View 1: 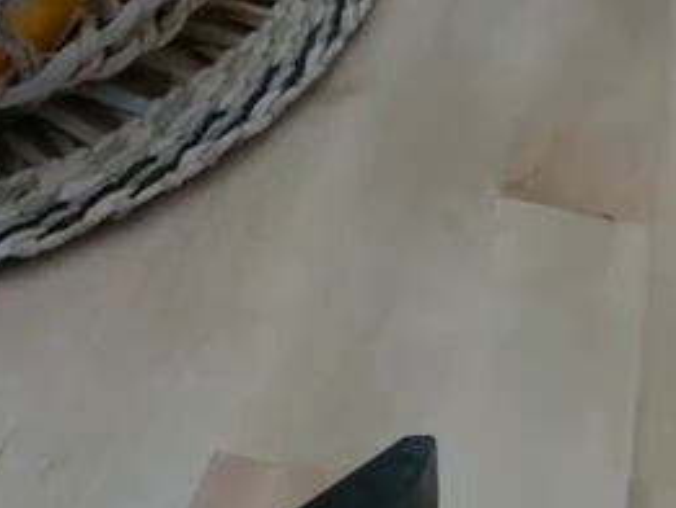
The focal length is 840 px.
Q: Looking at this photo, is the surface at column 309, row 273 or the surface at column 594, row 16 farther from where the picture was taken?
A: That's the surface at column 594, row 16.
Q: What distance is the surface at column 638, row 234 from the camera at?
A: I'd say 22.9 cm.
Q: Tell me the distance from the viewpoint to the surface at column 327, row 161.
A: I'd say 25.3 cm.
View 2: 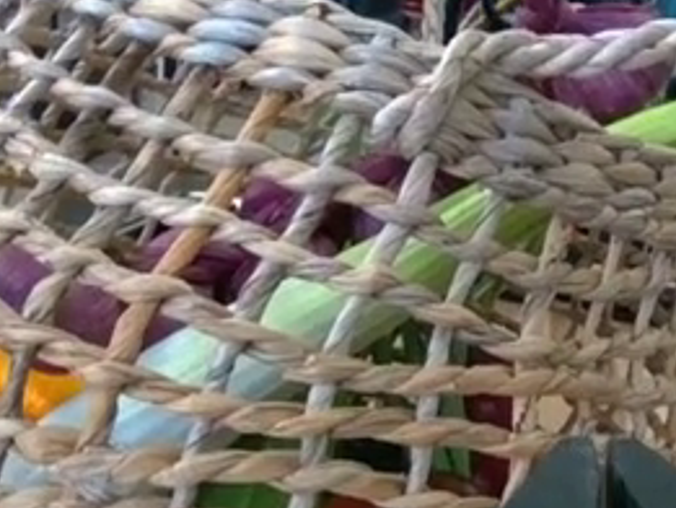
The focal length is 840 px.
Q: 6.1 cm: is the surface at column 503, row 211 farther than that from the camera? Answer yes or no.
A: yes
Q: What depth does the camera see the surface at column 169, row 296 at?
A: About 13.1 cm from the camera.
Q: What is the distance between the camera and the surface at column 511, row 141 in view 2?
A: Depth: 13.1 cm.
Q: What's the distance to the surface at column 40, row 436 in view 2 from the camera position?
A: About 13.3 cm from the camera.
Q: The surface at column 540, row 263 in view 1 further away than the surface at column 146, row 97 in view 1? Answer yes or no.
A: no
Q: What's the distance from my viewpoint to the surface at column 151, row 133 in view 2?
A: The surface at column 151, row 133 in view 2 sits about 14.2 cm away.
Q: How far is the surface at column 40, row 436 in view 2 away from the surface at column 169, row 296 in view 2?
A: About 2.8 cm, straight-line.
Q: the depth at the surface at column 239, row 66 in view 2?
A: 14.1 cm, roughly.
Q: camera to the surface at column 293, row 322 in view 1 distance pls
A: 21.2 cm, roughly.
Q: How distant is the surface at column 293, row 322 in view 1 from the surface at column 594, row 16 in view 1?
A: I'd say 17.6 cm.
